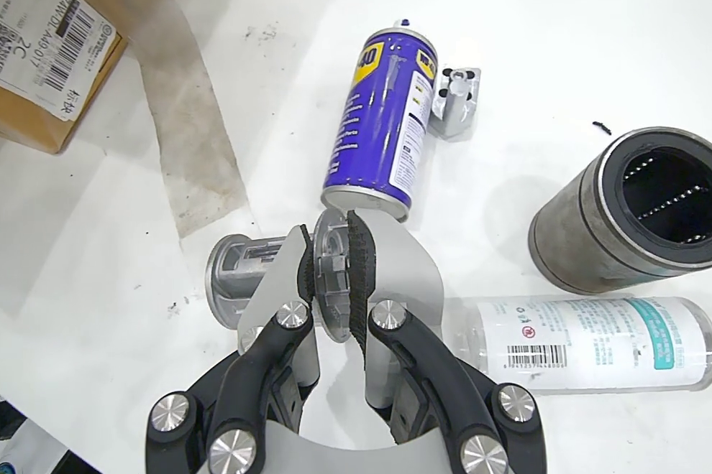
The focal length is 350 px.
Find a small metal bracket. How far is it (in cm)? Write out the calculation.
Location: (457, 94)
Edge pixels: (447, 140), (464, 67)
Size in pixels = √((464 - 447)² + (140 - 67)²) = 75 px
Physical size ≈ 4.1 cm
Depth = focal length · physical size / size in pixels = 350 · 4.1 / 75 = 19.1 cm
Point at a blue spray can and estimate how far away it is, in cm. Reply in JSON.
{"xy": [380, 130], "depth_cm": 15.5}
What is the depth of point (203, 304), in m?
0.192
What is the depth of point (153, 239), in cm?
20.7
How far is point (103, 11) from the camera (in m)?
0.231
